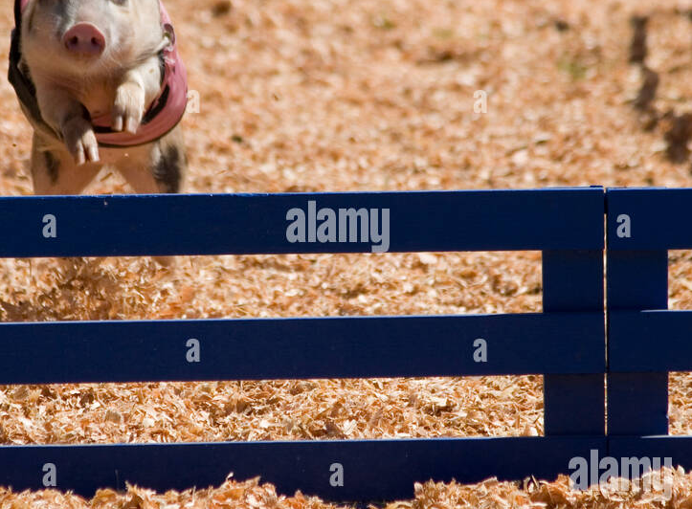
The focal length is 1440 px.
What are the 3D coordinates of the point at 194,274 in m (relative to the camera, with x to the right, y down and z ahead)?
(-0.66, 0.09, 6.25)

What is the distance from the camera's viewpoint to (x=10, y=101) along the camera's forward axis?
8.42 metres

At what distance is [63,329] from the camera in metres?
4.45

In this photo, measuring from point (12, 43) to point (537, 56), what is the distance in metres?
4.53

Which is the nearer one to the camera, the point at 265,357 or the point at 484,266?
the point at 265,357

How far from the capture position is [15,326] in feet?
14.5

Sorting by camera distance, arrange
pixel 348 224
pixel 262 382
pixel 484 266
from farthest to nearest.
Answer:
pixel 484 266 → pixel 262 382 → pixel 348 224

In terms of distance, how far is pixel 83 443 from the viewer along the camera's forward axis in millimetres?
4610

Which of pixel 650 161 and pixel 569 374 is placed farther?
pixel 650 161

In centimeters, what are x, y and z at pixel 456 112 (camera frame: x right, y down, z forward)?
(65, -83, 848)

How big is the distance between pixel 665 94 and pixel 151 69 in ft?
13.2

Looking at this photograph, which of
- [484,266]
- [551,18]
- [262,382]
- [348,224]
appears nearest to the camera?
[348,224]

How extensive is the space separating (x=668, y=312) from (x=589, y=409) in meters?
0.39

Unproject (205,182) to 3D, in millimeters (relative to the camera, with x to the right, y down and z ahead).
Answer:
(-714, -366, 7321)

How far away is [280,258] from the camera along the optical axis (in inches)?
254

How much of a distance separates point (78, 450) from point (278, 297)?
173 cm

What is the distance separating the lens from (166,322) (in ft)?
14.6

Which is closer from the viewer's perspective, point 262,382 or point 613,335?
point 613,335

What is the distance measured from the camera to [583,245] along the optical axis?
4462 millimetres

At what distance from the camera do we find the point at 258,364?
4.44 m

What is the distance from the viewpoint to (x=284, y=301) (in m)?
5.95

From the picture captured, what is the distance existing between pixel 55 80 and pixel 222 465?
1748mm

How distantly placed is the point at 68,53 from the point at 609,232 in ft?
6.65
